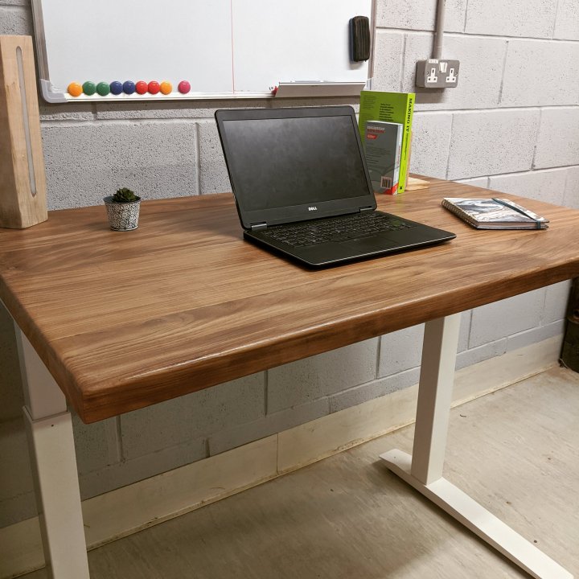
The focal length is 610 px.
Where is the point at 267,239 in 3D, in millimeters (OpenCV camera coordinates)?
(-37, -83, 1021)

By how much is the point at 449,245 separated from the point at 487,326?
1344 mm

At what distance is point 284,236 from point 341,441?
44.1 inches

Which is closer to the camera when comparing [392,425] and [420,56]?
[420,56]

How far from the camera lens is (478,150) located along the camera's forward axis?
2020 millimetres

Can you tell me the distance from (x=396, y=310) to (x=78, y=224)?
0.65m

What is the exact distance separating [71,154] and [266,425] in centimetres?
93

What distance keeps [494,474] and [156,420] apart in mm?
1024

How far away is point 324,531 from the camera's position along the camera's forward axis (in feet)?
5.30

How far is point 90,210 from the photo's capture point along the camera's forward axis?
1.26 meters

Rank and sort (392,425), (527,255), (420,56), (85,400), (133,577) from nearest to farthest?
1. (85,400)
2. (527,255)
3. (133,577)
4. (420,56)
5. (392,425)

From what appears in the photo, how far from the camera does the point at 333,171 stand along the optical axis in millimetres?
1201

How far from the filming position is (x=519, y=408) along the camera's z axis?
7.32ft

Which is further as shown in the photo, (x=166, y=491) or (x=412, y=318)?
(x=166, y=491)

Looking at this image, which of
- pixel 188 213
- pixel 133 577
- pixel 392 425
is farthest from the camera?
pixel 392 425

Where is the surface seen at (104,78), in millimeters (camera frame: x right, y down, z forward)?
(-383, -436, 1271)

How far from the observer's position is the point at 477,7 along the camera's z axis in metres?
1.84

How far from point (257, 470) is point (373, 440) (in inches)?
17.2

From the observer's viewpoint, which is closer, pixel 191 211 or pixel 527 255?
pixel 527 255

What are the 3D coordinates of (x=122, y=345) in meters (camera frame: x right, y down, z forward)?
(-0.18, 0.06, 0.67)

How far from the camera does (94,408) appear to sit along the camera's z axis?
597mm

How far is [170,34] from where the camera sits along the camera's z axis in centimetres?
132

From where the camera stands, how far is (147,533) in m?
1.62
